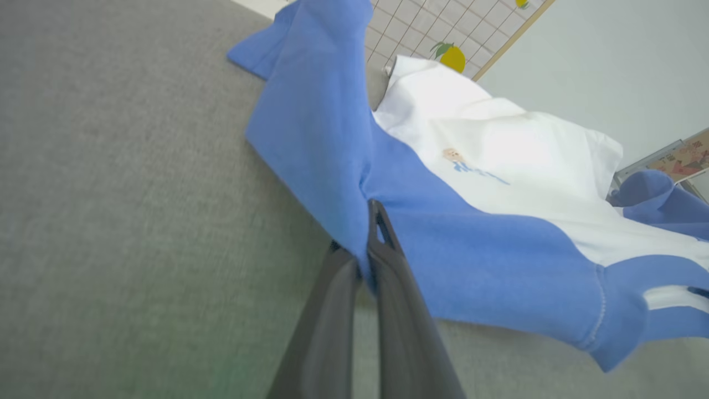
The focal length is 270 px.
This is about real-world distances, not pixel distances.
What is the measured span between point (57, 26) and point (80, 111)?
0.070 m

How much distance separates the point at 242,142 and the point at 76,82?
0.088m

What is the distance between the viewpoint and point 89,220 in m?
0.107

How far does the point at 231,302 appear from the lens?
11.4cm

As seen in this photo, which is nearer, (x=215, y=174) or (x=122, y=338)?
(x=122, y=338)

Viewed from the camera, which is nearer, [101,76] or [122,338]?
[122,338]

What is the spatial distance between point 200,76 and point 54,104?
0.072 meters

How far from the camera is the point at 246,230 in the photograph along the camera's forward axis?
0.429 ft

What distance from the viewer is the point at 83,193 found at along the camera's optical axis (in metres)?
0.110

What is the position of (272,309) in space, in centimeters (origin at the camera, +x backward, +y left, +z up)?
(-11.9, 3.6, -5.3)

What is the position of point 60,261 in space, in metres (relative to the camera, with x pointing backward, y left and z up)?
(-0.097, 0.112, -0.027)

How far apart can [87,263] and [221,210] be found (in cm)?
5.3

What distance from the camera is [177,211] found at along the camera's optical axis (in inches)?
4.81

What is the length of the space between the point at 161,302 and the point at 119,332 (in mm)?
16

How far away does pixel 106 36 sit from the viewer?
154 millimetres

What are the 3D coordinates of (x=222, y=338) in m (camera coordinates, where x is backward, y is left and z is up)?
(-0.107, 0.053, -0.060)

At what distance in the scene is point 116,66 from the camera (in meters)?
0.146

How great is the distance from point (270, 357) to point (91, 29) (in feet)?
0.691

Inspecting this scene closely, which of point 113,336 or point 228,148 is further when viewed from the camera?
point 228,148

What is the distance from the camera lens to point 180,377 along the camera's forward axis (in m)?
0.096

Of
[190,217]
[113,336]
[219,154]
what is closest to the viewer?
[113,336]

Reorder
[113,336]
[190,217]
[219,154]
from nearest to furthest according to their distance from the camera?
[113,336] → [190,217] → [219,154]

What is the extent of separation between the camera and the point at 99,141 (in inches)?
4.86
